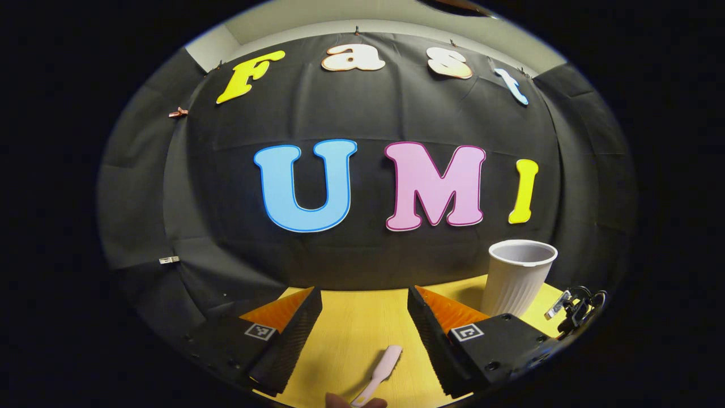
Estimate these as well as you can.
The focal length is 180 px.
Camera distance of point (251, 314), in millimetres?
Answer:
Depth: 82 millimetres.
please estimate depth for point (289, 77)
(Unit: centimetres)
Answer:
Point (289, 77) sits about 48.4 centimetres away.
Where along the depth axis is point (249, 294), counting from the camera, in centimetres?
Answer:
Depth: 63.8 centimetres.
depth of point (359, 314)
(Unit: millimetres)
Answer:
Somewhere near 512 millimetres.
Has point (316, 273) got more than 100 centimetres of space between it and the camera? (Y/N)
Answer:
N
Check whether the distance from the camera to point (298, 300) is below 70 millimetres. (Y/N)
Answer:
N
